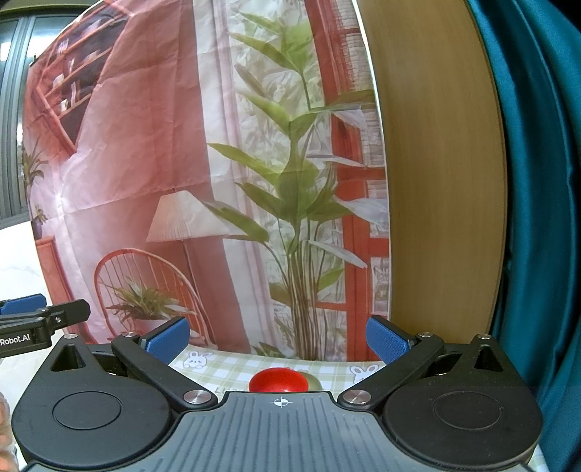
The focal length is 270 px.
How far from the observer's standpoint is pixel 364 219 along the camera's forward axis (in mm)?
585

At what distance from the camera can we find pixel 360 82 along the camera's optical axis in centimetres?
48.3

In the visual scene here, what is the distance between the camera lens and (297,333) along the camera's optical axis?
72.9 cm

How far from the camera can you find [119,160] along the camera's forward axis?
0.622 meters

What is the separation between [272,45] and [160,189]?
0.450 meters

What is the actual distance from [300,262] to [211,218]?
24.0 cm

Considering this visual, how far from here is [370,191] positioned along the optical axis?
56.3 centimetres

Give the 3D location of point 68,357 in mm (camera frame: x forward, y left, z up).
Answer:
(68, 75, -36)

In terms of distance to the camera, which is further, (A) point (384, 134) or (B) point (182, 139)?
(B) point (182, 139)

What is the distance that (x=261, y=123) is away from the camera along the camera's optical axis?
0.550 meters

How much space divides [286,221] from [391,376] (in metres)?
0.565

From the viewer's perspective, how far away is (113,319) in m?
0.831

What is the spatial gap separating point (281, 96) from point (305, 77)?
71 mm

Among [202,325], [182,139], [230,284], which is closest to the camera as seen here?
[182,139]

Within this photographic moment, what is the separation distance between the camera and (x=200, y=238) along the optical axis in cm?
66.8

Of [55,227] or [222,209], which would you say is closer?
[222,209]

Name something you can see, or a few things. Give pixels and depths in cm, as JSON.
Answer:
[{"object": "red rounded dish", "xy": [278, 379], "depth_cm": 55.0}, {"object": "wooden panel", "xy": [436, 163], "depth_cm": 51.0}, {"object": "green checked tablecloth", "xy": [225, 367], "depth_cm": 69.4}]

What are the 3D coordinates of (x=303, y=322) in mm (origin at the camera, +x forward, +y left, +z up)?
(709, -58, -180)
